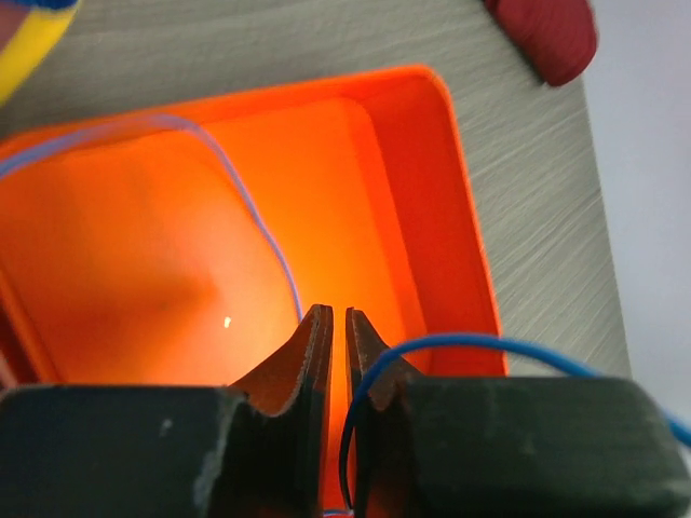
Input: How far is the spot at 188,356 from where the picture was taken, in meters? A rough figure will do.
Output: It's roughly 0.18 meters from the lens.
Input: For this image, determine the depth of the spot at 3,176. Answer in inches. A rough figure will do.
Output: Depth: 5 inches.
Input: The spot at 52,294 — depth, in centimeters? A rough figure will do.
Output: Around 15 centimeters.
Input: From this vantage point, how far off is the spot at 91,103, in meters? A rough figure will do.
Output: It's about 0.16 meters away.
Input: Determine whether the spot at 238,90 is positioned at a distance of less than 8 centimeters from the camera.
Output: no
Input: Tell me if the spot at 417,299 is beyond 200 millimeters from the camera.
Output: yes
